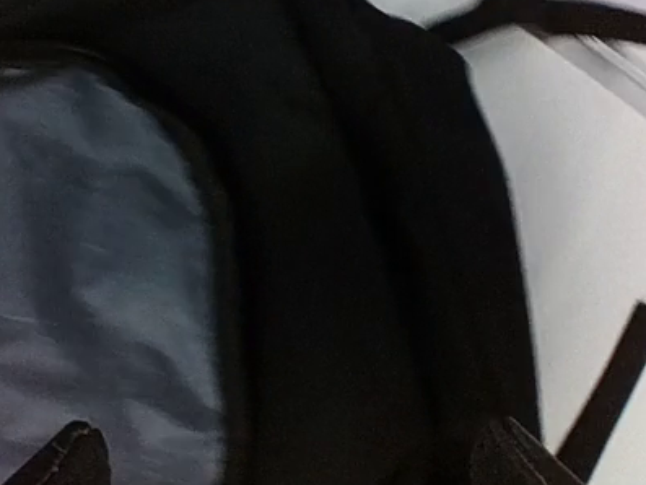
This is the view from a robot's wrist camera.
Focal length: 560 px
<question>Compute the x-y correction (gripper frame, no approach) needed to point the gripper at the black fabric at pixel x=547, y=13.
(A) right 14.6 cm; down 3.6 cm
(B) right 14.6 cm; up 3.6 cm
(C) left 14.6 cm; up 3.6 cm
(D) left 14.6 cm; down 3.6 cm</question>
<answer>(B)</answer>
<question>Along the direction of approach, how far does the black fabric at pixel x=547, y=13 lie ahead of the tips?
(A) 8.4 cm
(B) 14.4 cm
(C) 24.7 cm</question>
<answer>(C)</answer>
